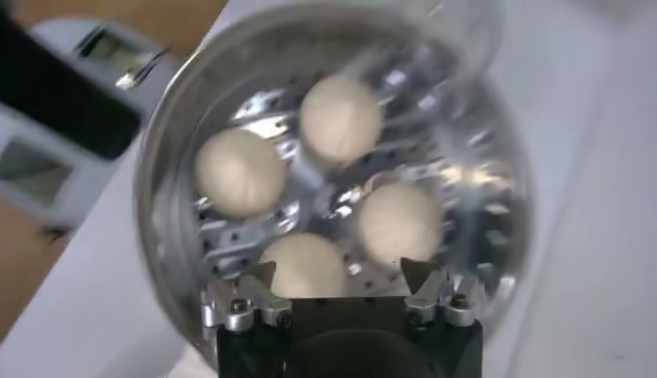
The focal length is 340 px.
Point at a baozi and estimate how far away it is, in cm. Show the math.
Pixel: (238, 171)
Endpoints: (198, 153), (279, 194)
Size in the image = sqrt((279 - 198)**2 + (194 - 153)**2) = 91 px
Physical size ~ 7.1 cm
Depth = focal length * physical size / size in the image = 340 * 7.1 / 91 = 26.5 cm
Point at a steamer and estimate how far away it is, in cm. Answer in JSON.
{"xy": [176, 155], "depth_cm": 27.5}
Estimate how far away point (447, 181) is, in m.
0.332
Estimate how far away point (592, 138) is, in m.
0.565
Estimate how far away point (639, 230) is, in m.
0.551
